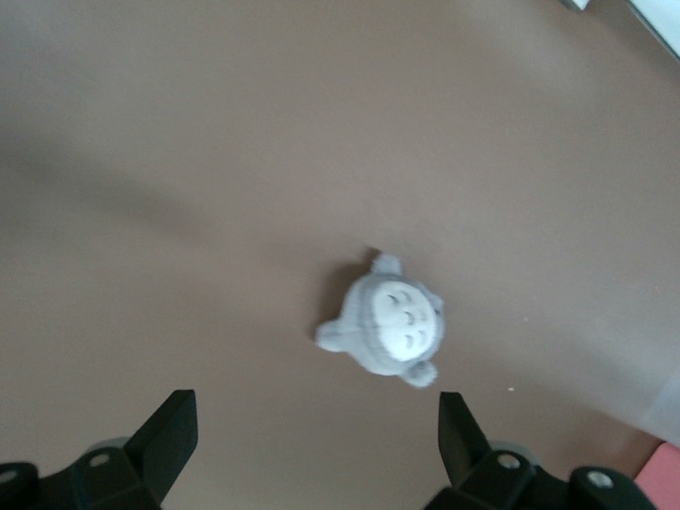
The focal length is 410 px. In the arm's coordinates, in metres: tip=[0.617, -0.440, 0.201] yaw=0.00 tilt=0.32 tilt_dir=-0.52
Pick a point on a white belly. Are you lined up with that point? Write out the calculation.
White belly: pixel (388, 324)
Where the gripper would land: (266, 278)
Error right in the image ≈ 0.085 m
Error up in the image ≈ -0.026 m
Image right, in the arm's axes = (cos(yaw), sin(yaw)) = (cos(0.00), sin(0.00)) = (1.000, 0.000)
Image up, in the arm's axes = (-sin(yaw), cos(yaw)) = (0.000, 1.000)
Move = error right * image right + error up * image up = 0.085 * (1.000, 0.000) + (-0.026) * (0.000, 1.000) = (0.085, -0.026) m
Goal = tip + move = (0.617, -0.440) + (0.085, -0.026) = (0.702, -0.466) m
Length of the move = sqrt(0.085^2 + (-0.026)^2) = 0.089 m
Lined up (within 0.02 m)? 0.089 >= 0.02, so no
